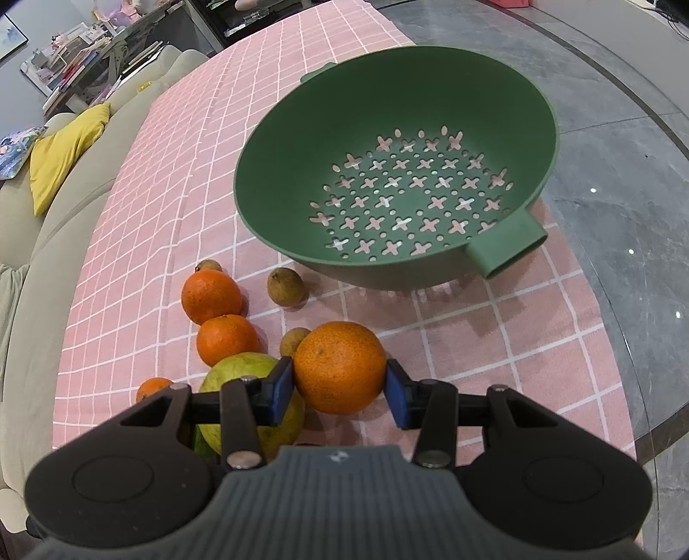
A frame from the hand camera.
Prompt: Looking at this photo, what's the depth of the spot at pixel (143, 348), in cm?
Response: 28.1 centimetres

Prompt: Work out which of the spot at pixel (299, 291) and the stubby handle located at (508, 246) is closer to the camera.
Response: the stubby handle located at (508, 246)

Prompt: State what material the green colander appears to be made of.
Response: Plastic

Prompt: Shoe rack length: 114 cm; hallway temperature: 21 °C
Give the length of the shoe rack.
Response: 114 cm

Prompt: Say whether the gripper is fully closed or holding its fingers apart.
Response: Fingers apart, around an orange

Prompt: For this image, determine the depth of the green strainer bowl located at (280, 181). Measure in cm.
Response: 22.3 centimetres

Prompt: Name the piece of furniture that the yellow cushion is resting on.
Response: The sofa

